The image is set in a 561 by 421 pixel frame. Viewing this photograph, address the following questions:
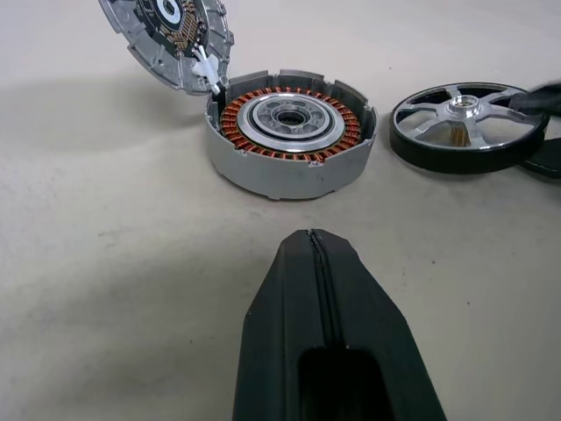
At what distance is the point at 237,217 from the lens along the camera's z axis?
163 millimetres

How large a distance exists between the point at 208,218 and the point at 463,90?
17.7 cm

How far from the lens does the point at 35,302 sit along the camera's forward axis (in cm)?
12.6

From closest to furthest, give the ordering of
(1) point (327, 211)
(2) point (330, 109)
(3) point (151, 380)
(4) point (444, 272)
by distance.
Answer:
(3) point (151, 380), (4) point (444, 272), (1) point (327, 211), (2) point (330, 109)

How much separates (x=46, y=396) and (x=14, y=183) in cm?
11.0

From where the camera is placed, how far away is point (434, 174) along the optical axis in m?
0.20

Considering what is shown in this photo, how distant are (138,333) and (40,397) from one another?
0.03 meters

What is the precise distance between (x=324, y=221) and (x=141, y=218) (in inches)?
3.32

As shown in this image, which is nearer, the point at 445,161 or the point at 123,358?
the point at 123,358

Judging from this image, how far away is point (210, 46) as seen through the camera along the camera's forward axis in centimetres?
19.4

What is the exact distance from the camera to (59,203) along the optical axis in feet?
0.53

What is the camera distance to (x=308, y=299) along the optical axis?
6.7 centimetres

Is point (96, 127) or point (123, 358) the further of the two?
point (96, 127)

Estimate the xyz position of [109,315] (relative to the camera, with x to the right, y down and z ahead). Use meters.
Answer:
(-0.061, 0.037, 0.125)

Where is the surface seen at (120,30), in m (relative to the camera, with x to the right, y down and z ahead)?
(-0.065, -0.075, 0.141)

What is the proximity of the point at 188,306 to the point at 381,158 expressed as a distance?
137mm

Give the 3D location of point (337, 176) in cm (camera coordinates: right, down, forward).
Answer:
(2.8, -1.7, 16.5)

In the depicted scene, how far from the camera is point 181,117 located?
0.22 metres

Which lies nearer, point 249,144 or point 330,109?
point 249,144

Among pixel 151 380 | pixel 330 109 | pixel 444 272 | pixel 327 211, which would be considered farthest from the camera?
pixel 330 109

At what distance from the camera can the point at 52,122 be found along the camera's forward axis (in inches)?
8.08

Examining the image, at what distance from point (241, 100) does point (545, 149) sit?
176mm

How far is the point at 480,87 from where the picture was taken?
21.2 cm
